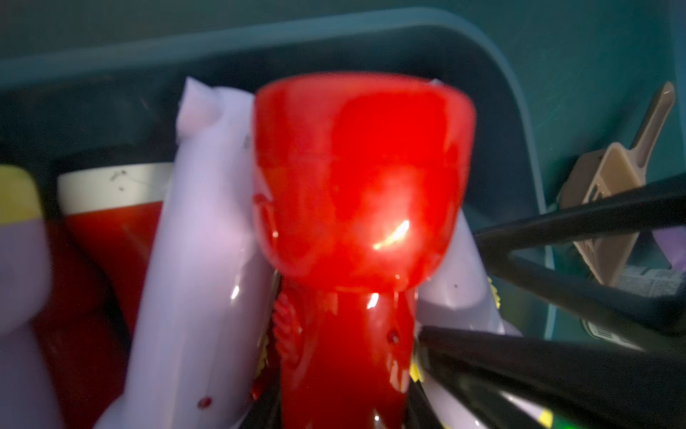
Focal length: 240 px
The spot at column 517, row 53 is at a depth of 0.187 m.
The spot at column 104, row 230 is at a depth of 0.083 m.
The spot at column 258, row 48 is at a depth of 0.081 m.
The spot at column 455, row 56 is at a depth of 0.095 m.
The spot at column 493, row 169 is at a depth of 0.118 m.
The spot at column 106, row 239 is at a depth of 0.084 m.
